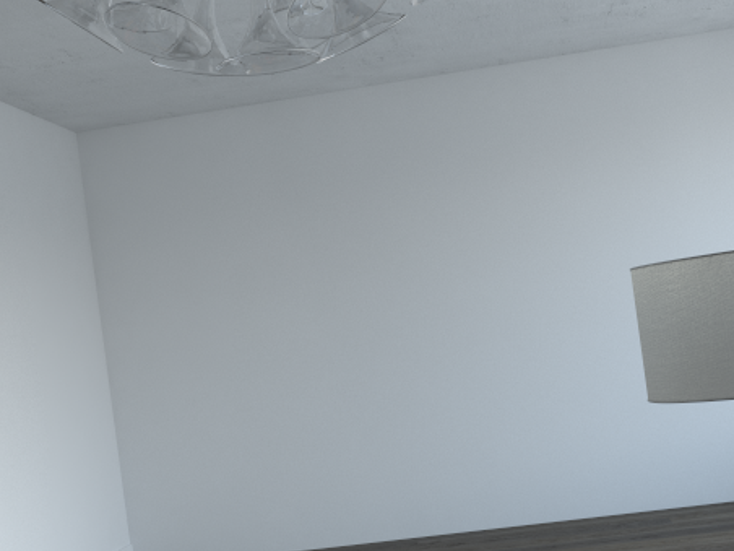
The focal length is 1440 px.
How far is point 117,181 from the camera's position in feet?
34.5

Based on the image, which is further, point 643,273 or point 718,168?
point 718,168

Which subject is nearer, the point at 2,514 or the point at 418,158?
the point at 2,514

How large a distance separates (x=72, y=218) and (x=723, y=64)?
4655 mm

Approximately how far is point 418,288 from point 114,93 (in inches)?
99.8

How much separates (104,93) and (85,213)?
4.82 ft

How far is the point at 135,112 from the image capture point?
33.1 ft

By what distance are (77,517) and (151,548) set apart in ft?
3.89

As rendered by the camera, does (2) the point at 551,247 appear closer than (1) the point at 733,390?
No

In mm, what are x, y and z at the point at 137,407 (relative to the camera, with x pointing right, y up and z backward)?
(-1677, -960, -10432)

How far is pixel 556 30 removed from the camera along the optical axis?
926cm

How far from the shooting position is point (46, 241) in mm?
9512

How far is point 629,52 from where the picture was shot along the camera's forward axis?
33.2 feet

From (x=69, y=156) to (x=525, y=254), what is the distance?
332 cm

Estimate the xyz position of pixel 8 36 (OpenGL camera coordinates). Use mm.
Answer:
(-1848, 1230, -7434)

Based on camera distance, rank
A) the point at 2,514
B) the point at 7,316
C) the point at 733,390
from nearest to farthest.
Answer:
the point at 733,390, the point at 2,514, the point at 7,316

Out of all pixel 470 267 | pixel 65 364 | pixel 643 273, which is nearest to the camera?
pixel 643 273

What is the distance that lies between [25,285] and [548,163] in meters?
3.70

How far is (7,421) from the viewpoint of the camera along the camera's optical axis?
8.34 meters

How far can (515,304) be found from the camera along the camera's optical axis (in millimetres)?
10156

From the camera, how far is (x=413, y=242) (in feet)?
33.6

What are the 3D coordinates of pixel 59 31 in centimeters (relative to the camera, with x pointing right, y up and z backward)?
(-160, 126, -748)

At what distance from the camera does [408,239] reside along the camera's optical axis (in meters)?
10.3
